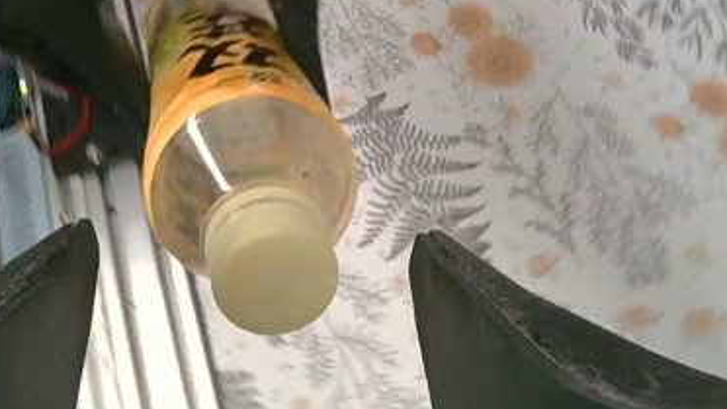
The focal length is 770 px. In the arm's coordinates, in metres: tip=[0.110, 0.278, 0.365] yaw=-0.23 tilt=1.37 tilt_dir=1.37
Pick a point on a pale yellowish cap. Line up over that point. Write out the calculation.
Pale yellowish cap: at (270, 261)
Spot straight below the gripper: (277, 289)
Error right in the picture ≈ -0.001 m
Error up in the picture ≈ 0.005 m
Picture right, in the arm's axes = (cos(yaw), sin(yaw)) = (cos(-0.23), sin(-0.23)) = (0.974, -0.228)
Picture up, in the arm's axes = (-sin(yaw), cos(yaw)) = (0.228, 0.974)
Move = error right · picture right + error up · picture up = -0.001 · (0.974, -0.228) + 0.005 · (0.228, 0.974) = (0.000, 0.005) m
New position = tip + move = (0.110, 0.278) + (0.000, 0.005) = (0.110, 0.283) m
Length of the move = √(0.000² + 0.005²) = 0.005 m
Lined up before the move (within 0.02 m)? 0.005 < 0.02, so yes
